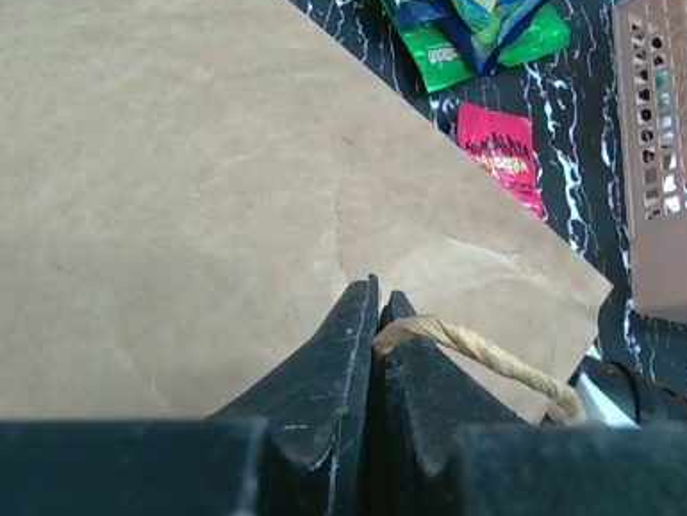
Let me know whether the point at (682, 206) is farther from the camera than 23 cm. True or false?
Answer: True
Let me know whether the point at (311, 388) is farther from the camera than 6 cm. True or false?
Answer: True
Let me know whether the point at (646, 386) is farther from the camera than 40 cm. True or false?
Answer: False
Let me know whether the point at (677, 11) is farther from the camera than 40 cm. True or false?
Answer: True
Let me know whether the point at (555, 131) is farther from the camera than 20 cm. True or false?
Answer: True
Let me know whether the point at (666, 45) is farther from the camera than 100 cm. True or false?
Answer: False
